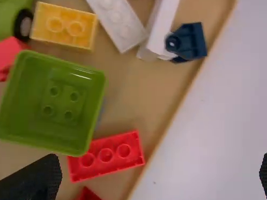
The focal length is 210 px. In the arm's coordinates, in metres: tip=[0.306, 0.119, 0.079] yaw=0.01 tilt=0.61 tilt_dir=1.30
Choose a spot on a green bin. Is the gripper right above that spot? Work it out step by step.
Green bin: at (48, 103)
Where the gripper would land: (140, 140)
Error right in the image ≈ -0.073 m
Error up in the image ≈ 0.032 m
Image right, in the arm's axes = (cos(yaw), sin(yaw)) = (cos(0.01), sin(0.01)) = (1.000, 0.010)
Image up, in the arm's axes = (-sin(yaw), cos(yaw)) = (-0.010, 1.000)
Move = error right * image right + error up * image up = -0.073 * (1.000, 0.010) + 0.032 * (-0.010, 1.000) = (-0.073, 0.031) m
New position = tip + move = (0.306, 0.119) + (-0.073, 0.031) = (0.233, 0.150) m
Length of the move = sqrt((-0.073)^2 + 0.031^2) = 0.079 m
Lined up (within 0.02 m)? 0.079 >= 0.02, so no
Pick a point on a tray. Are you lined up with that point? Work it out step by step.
Tray: at (132, 82)
Where the gripper would land: (140, 140)
Error right in the image ≈ -0.008 m
Error up in the image ≈ 0.056 m
Image right, in the arm's axes = (cos(yaw), sin(yaw)) = (cos(0.01), sin(0.01)) = (1.000, 0.010)
Image up, in the arm's axes = (-sin(yaw), cos(yaw)) = (-0.010, 1.000)
Move = error right * image right + error up * image up = -0.008 * (1.000, 0.010) + 0.056 * (-0.010, 1.000) = (-0.009, 0.056) m
New position = tip + move = (0.306, 0.119) + (-0.009, 0.056) = (0.297, 0.175) m
Length of the move = sqrt((-0.009)^2 + 0.056^2) = 0.057 m
Lined up (within 0.02 m)? 0.057 >= 0.02, so no
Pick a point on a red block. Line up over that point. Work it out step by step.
Red block: at (107, 155)
Where the gripper would land: (140, 140)
Error right in the image ≈ -0.030 m
Error up in the image ≈ -0.013 m
Image right, in the arm's axes = (cos(yaw), sin(yaw)) = (cos(0.01), sin(0.01)) = (1.000, 0.010)
Image up, in the arm's axes = (-sin(yaw), cos(yaw)) = (-0.010, 1.000)
Move = error right * image right + error up * image up = -0.030 * (1.000, 0.010) + (-0.013) * (-0.010, 1.000) = (-0.030, -0.013) m
New position = tip + move = (0.306, 0.119) + (-0.030, -0.013) = (0.276, 0.106) m
Length of the move = sqrt((-0.030)^2 + (-0.013)^2) = 0.033 m
Already lined up (within 0.02 m)? 0.033 >= 0.02, so no
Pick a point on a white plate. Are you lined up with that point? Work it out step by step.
White plate: at (107, 2)
Where the gripper would land: (140, 140)
Error right in the image ≈ -0.034 m
Error up in the image ≈ 0.126 m
Image right, in the arm's axes = (cos(yaw), sin(yaw)) = (cos(0.01), sin(0.01)) = (1.000, 0.010)
Image up, in the arm's axes = (-sin(yaw), cos(yaw)) = (-0.010, 1.000)
Move = error right * image right + error up * image up = -0.034 * (1.000, 0.010) + 0.126 * (-0.010, 1.000) = (-0.035, 0.126) m
New position = tip + move = (0.306, 0.119) + (-0.035, 0.126) = (0.271, 0.245) m
Length of the move = sqrt((-0.035)^2 + 0.126^2) = 0.131 m
Lined up (within 0.02 m)? 0.131 >= 0.02, so no
